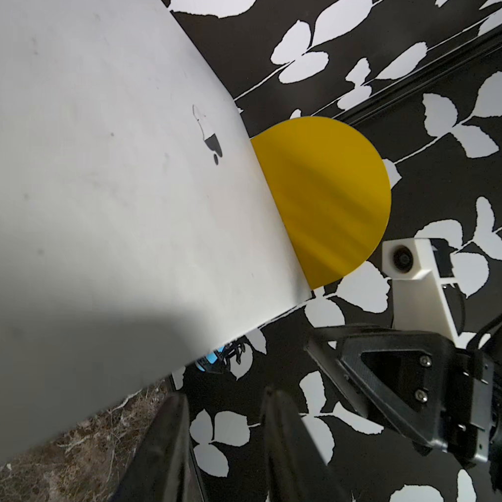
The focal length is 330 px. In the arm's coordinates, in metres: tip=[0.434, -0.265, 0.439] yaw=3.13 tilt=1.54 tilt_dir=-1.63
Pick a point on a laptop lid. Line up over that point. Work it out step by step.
Laptop lid: pixel (68, 187)
Where the gripper would land: (223, 408)
Gap right in the picture ≈ -0.070 m
Gap up in the picture ≈ 0.009 m
Picture right, in the arm's axes = (cos(yaw), sin(yaw)) = (cos(3.13), sin(3.13)) = (-1.000, 0.012)
Picture up, in the arm's axes = (-sin(yaw), cos(yaw)) = (-0.012, -1.000)
Move = gap right × picture right + gap up × picture up = -0.070 × (-1.000, 0.012) + 0.009 × (-0.012, -1.000) = (0.070, -0.010) m
Target = tip + move = (0.434, -0.265) + (0.070, -0.010) = (0.504, -0.275) m
Distance to move = √(0.070² + (-0.010)²) = 0.071 m
Lined up to begin with (within 0.02 m)? 0.071 ≥ 0.02, so no
